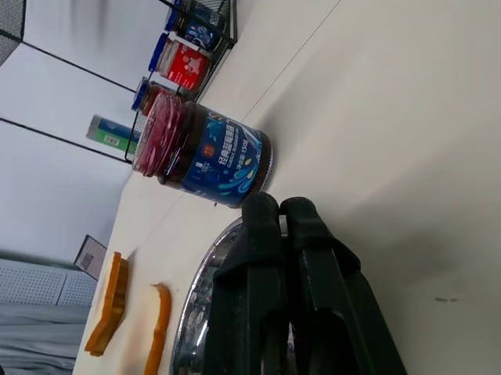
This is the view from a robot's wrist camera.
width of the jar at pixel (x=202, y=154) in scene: 0.05 m.
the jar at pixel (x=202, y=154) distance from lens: 0.18 m.
